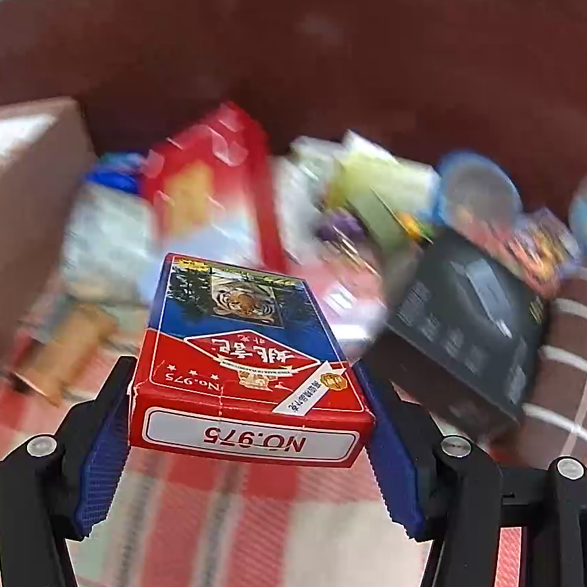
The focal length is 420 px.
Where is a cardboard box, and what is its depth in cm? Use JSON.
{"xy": [242, 373], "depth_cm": 10.0}
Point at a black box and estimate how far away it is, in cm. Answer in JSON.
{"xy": [463, 333], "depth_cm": 20.9}
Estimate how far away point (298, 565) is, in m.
0.181
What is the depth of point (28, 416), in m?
0.258
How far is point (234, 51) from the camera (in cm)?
30.9
